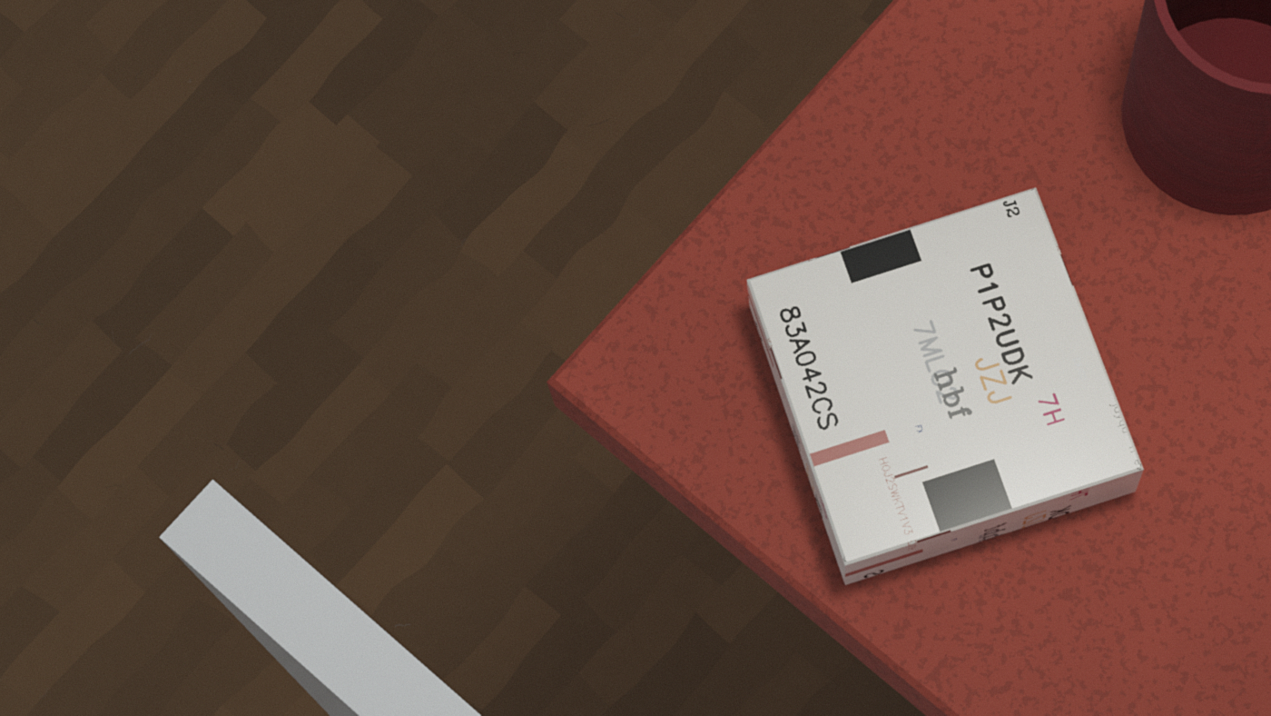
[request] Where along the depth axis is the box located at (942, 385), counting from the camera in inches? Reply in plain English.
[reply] Maybe 33.3 inches.
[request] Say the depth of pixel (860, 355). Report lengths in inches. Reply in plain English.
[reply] Estimated at 33.5 inches.
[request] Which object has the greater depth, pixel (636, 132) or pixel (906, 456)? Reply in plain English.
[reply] The more distant is pixel (636, 132).
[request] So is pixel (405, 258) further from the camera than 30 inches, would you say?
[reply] yes
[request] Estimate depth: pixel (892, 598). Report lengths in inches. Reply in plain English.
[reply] It's about 33.6 inches away.
